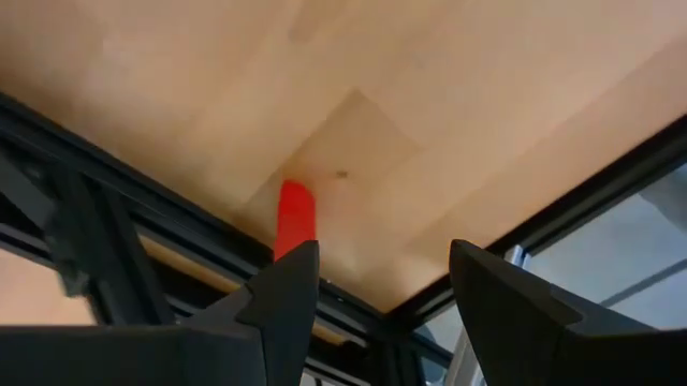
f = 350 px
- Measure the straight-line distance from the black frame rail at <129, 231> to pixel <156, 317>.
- Approx. 4.4 centimetres.
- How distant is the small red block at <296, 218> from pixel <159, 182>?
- Approx. 7.7 centimetres.
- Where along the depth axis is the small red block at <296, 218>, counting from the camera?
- Approx. 18.6 centimetres.
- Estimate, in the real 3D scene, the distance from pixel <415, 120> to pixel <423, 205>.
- Approx. 5.9 centimetres.
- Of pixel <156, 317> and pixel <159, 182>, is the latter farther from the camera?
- Yes.
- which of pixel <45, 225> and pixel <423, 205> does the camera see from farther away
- Pixel <423, 205>.
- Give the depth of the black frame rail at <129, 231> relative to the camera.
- Approx. 16.3 centimetres.
